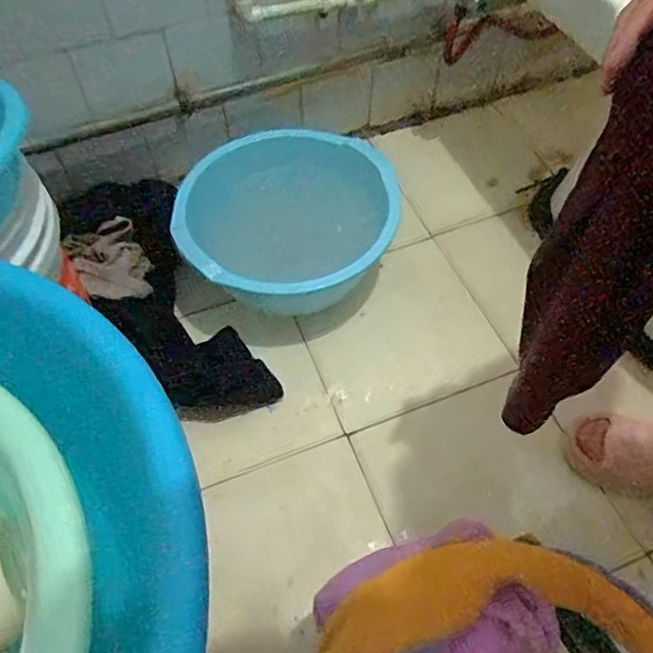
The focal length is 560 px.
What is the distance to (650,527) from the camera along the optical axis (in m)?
0.73

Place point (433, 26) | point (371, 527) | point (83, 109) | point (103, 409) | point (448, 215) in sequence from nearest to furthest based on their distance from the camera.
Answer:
point (103, 409) < point (371, 527) < point (83, 109) < point (433, 26) < point (448, 215)

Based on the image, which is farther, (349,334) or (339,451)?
(349,334)

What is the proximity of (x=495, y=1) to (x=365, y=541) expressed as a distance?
36.84 inches

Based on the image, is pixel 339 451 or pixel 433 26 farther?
pixel 433 26

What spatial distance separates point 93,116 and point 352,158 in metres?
0.44

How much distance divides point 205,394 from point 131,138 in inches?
19.25

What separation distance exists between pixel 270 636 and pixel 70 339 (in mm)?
527

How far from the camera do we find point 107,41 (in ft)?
2.43

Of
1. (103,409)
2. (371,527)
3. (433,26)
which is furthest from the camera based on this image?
(433,26)

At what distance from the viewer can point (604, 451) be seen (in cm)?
77.8

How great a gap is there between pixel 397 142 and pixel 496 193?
0.24m

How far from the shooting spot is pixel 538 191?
3.511ft

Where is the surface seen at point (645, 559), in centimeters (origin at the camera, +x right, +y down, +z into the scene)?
(41.1, 30.0, 72.3)

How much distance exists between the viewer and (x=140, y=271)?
876 mm

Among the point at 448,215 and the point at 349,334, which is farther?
the point at 448,215

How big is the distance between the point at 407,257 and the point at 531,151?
39.9 centimetres

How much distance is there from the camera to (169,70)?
35.42 inches

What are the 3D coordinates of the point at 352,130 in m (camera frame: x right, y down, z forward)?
(0.054, -0.406, 1.160)

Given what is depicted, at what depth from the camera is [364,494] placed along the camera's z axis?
797 millimetres

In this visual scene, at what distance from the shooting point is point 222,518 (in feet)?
2.54

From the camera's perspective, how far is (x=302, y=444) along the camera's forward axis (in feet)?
2.72

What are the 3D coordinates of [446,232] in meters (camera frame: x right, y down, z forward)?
(0.220, -0.173, 1.033)
